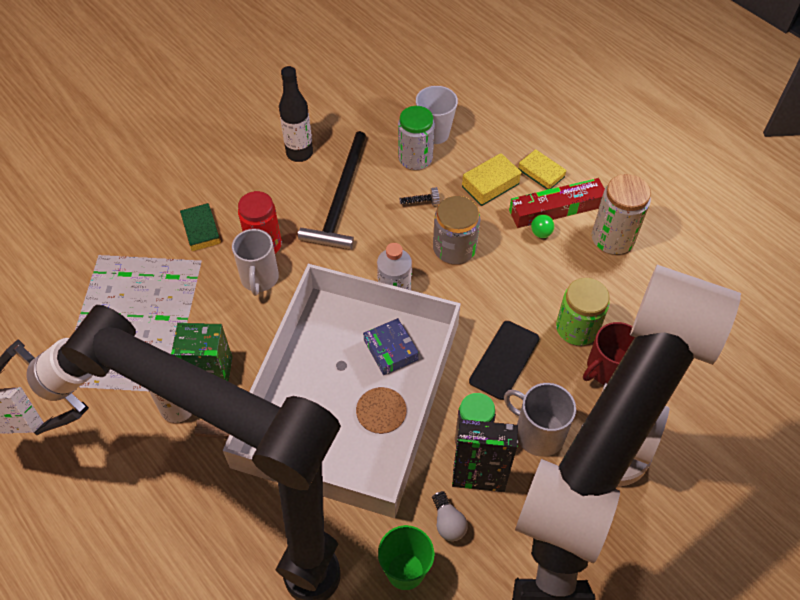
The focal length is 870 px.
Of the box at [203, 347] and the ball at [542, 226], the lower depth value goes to the box.
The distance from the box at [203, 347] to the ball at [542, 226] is 71 cm.
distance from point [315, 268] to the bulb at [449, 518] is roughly 53 cm
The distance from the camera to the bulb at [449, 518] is 141 cm.
